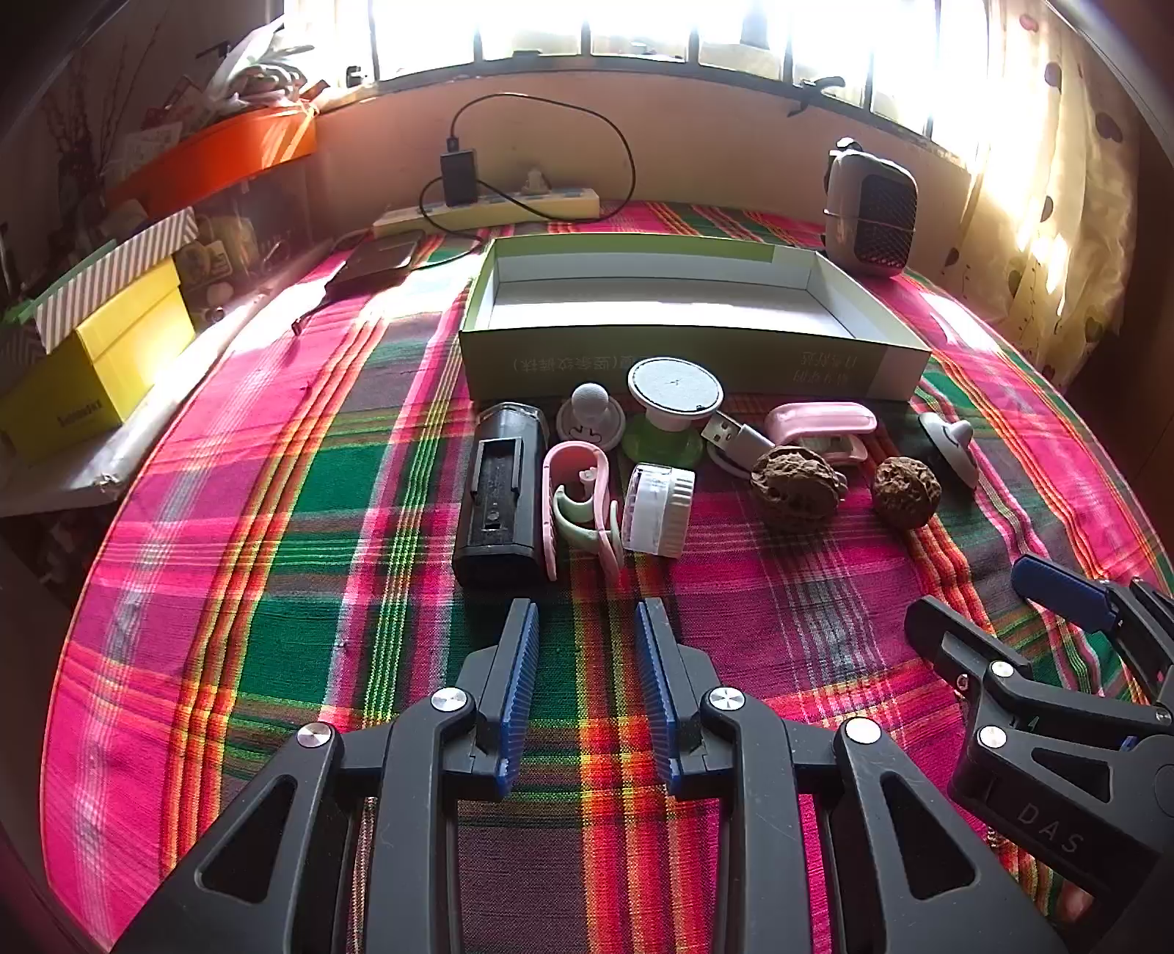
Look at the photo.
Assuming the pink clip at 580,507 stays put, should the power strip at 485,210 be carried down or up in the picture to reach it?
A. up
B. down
B.
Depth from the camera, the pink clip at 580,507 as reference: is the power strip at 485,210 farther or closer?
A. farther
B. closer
A.
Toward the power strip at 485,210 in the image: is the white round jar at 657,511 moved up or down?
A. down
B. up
B.
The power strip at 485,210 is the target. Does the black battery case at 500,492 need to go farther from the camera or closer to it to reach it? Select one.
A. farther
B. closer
A.
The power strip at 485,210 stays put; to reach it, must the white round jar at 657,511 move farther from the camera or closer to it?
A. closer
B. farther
B.
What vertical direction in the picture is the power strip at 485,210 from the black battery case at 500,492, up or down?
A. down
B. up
B.
